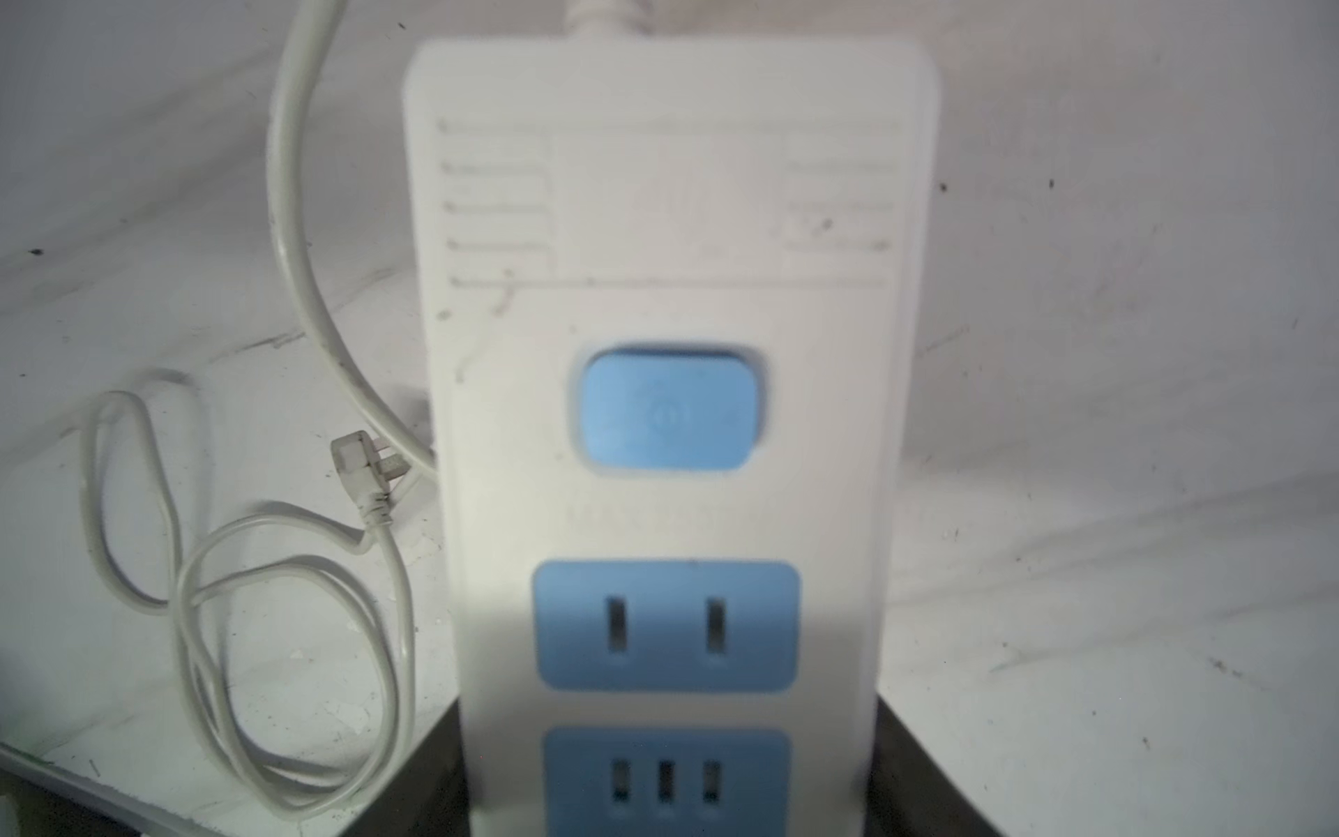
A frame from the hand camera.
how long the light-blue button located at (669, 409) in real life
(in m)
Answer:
0.02
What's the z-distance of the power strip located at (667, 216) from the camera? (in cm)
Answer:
5
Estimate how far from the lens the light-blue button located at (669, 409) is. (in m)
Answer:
0.06
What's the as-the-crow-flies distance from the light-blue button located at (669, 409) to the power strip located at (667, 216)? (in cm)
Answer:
2
